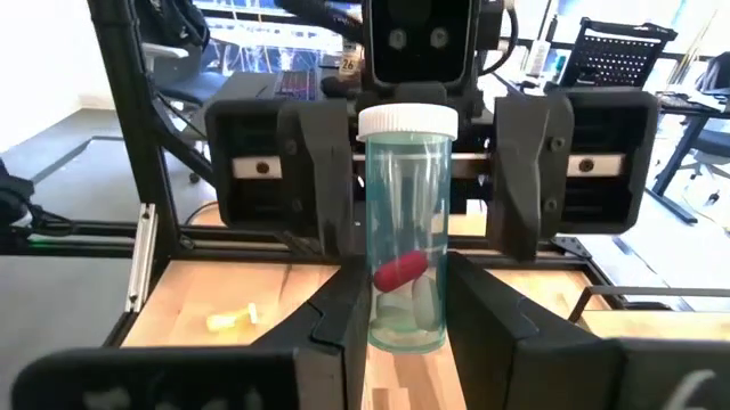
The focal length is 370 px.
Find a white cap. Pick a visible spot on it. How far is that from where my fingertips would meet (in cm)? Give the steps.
Where the fingertips would meet: pixel (408, 268), depth ~ 10.9 cm
White cap: pixel (431, 119), depth ~ 10.0 cm
Ahead = object depth - fingertip depth = 10.0 - 10.9 = -0.9 cm
Right of the fingertips ~ 0.5 cm
Down from the fingertips ~ -4.2 cm
Total distance = sqrt(ahead**2 + right**2 + down**2) = sqrt((-0.9)**2 + 0.5**2 + (-4.2)**2) = 4.3 cm
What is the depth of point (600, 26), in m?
1.843
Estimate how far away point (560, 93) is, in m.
0.144
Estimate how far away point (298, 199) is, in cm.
15.3
